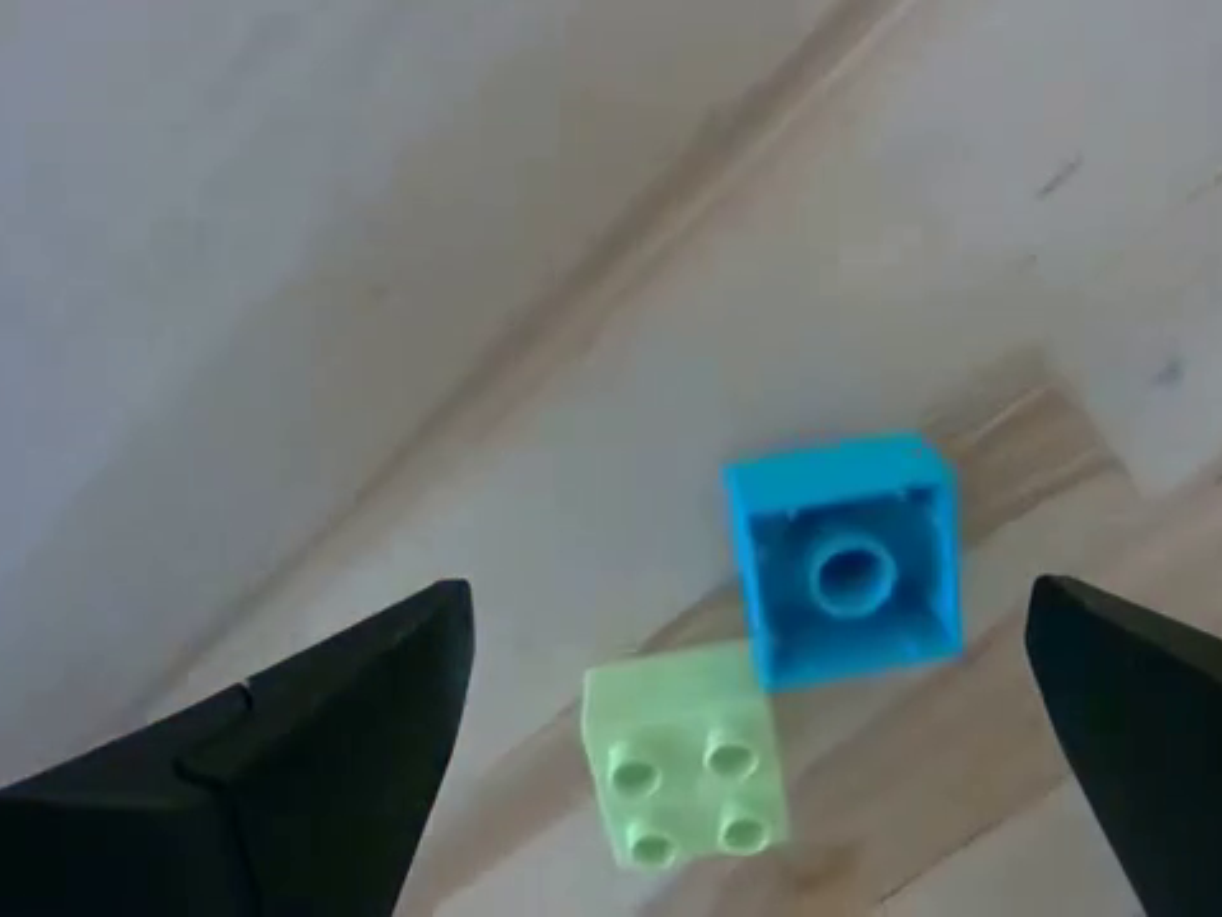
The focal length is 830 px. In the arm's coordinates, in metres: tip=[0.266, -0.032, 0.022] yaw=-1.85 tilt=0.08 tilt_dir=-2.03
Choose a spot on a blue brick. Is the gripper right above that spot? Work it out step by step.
Blue brick: pixel (843, 561)
Going straight down, the gripper lands at: (744, 557)
Offset right in the picture ≈ 0.016 m
Offset up in the picture ≈ -0.003 m
Picture right, in the arm's axes = (cos(yaw), sin(yaw)) = (cos(-1.85), sin(-1.85)) = (-0.276, -0.961)
Picture up, in the arm's axes = (-sin(yaw), cos(yaw)) = (0.961, -0.276)
Move = offset right × picture right + offset up × picture up = 0.016 × (-0.276, -0.961) + (-0.003) × (0.961, -0.276) = (-0.007, -0.015) m
Goal = tip + move = (0.266, -0.032) + (-0.007, -0.015) = (0.259, -0.047) m
Length of the move = √((-0.007)² + (-0.015)²) = 0.017 m
Lined up (within 0.02 m)? 0.017 < 0.02, so yes
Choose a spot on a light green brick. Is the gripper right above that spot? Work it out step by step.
Light green brick: pixel (683, 760)
Going straight down, the gripper lands at: (744, 557)
Offset right in the picture ≈ -0.009 m
Offset up in the picture ≈ -0.038 m
Picture right, in the arm's axes = (cos(yaw), sin(yaw)) = (cos(-1.85), sin(-1.85)) = (-0.276, -0.961)
Picture up, in the arm's axes = (-sin(yaw), cos(yaw)) = (0.961, -0.276)
Move = offset right × picture right + offset up × picture up = -0.009 × (-0.276, -0.961) + (-0.038) × (0.961, -0.276) = (-0.034, 0.019) m
Goal = tip + move = (0.266, -0.032) + (-0.034, 0.019) = (0.232, -0.013) m
Length of the move = √((-0.034)² + 0.019²) = 0.039 m
Lined up (within 0.02 m)? 0.039 ≥ 0.02, so no
